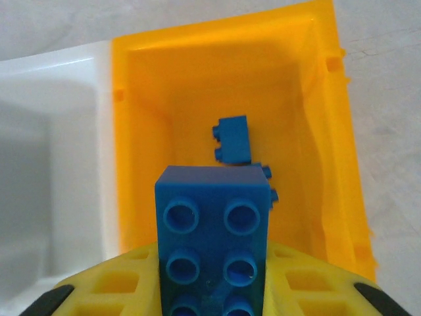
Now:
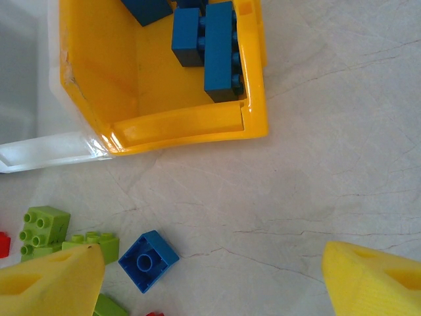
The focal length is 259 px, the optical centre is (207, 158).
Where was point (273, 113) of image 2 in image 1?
hidden
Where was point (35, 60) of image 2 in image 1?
[47, 169]
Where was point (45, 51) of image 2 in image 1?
[59, 159]
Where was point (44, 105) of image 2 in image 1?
[59, 224]
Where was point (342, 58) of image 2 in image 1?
[410, 221]
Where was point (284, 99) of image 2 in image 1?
hidden
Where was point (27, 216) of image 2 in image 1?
out of view
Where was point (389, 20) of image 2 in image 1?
out of view
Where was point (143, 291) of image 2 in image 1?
out of view
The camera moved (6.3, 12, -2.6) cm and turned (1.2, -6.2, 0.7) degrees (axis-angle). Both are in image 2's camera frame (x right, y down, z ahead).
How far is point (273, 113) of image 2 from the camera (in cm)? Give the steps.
In image 1: hidden, so can't triangulate
Depth ≈ 19.9 cm
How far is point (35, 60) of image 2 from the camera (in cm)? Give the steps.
In image 1: (47, 169)
Lens distortion: small
Without the rotation = (47, 169) rotated by (-1.2, 6.2, -0.7) degrees = (83, 175)
Disparity in y = 175 - 60 = 115 px
Pixels from centre = 175 - 158 = 17 px
Depth = (focal length × move down - pixels from centre × move ahead) / disparity = (259 × 12 - 17 × (-2.6)) / 115 = (3108 - (-44.2)) / 115 = 3152.2 / 115 = 27.4 cm
